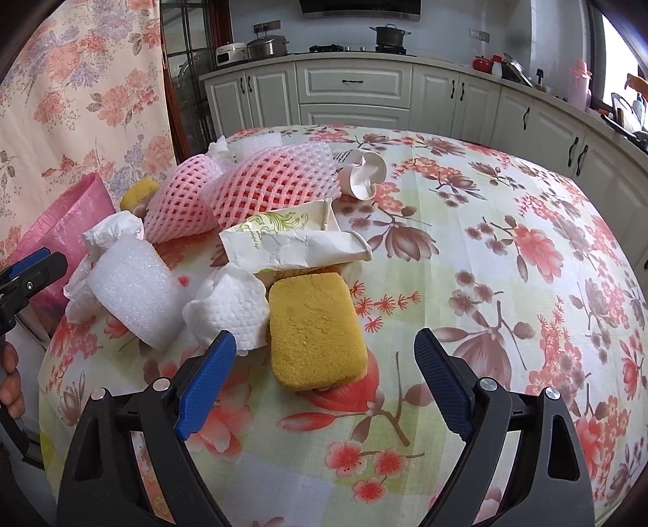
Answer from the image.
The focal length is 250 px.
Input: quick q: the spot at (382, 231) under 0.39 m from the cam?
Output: Yes
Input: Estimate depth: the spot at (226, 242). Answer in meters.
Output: 0.143
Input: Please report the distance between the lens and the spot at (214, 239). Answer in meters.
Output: 0.231
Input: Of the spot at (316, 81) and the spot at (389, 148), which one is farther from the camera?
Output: spot at (316, 81)
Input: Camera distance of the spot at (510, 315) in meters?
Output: 0.154
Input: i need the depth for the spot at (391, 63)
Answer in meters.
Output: 1.086
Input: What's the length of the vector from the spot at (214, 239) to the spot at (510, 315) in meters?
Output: 0.275
